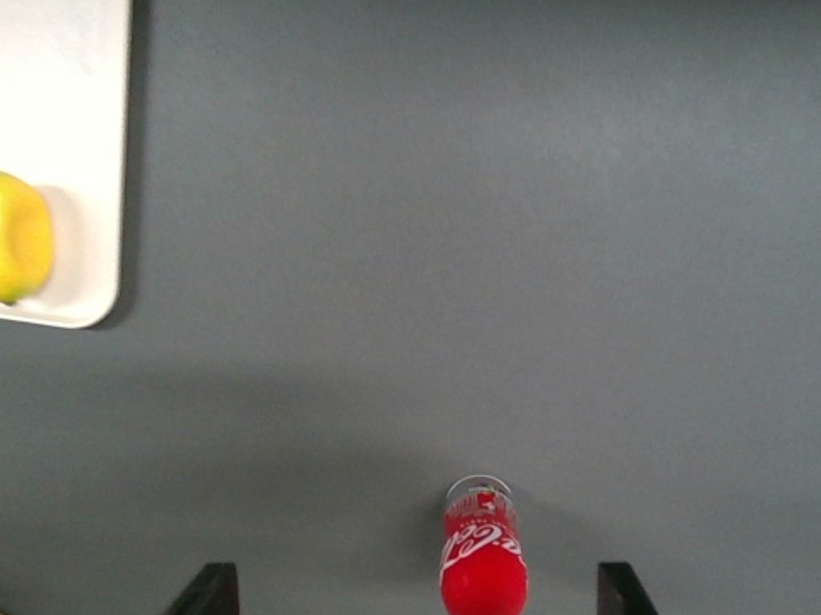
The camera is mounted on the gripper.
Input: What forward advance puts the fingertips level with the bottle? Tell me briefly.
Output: Approx. 0.187 m.
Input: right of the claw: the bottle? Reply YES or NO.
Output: YES
